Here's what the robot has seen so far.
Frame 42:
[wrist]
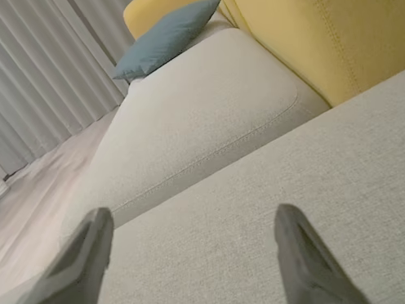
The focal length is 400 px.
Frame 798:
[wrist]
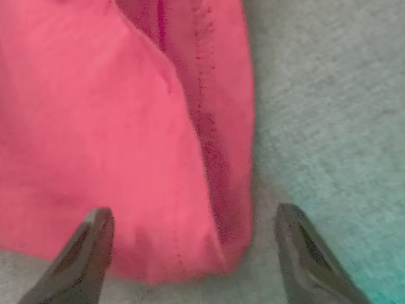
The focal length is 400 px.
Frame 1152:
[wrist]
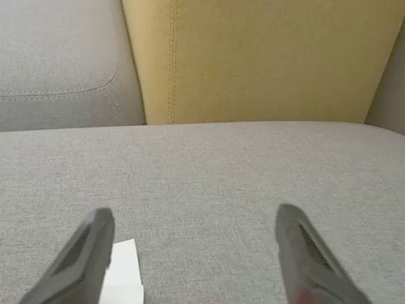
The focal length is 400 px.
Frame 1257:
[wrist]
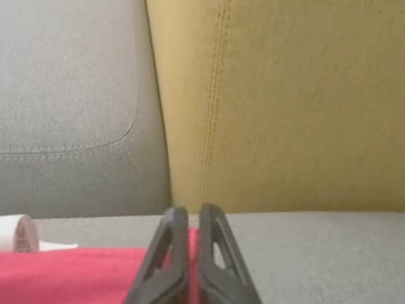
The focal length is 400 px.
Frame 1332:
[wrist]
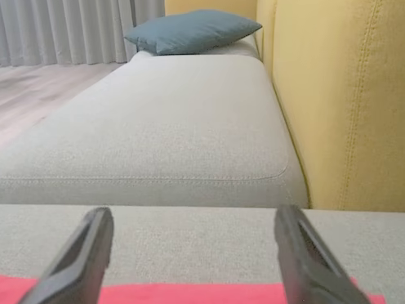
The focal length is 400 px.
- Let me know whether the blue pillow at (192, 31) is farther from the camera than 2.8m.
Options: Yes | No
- No
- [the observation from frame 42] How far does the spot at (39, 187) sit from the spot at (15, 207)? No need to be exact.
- 0.2m
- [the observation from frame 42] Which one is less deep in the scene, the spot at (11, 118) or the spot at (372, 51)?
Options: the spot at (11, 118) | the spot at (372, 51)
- the spot at (372, 51)
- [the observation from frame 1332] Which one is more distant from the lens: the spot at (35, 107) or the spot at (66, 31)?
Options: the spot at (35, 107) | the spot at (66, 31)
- the spot at (66, 31)
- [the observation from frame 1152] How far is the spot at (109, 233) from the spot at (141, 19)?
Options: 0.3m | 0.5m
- 0.5m
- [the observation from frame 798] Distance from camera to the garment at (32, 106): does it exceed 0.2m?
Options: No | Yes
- No
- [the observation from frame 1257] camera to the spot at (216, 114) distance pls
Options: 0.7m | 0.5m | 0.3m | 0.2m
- 0.3m
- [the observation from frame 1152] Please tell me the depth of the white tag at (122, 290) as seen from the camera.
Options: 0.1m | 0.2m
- 0.2m
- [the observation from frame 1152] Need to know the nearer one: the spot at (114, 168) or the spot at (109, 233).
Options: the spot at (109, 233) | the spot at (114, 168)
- the spot at (109, 233)
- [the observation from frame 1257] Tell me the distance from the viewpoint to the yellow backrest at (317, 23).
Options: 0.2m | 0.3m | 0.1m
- 0.3m
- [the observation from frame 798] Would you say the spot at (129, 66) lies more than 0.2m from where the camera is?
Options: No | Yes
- No
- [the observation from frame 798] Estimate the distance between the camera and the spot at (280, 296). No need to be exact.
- 0.1m
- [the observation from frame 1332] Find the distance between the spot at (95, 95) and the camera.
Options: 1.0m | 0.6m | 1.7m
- 1.0m
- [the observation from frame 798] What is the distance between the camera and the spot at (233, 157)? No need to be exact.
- 0.1m
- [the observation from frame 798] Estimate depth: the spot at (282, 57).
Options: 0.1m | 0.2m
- 0.1m
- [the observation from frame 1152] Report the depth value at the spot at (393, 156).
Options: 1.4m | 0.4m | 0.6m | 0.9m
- 0.4m
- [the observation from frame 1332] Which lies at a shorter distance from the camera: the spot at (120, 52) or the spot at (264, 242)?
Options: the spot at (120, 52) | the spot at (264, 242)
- the spot at (264, 242)
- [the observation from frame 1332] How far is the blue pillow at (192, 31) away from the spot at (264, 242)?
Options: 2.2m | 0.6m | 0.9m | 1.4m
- 1.4m
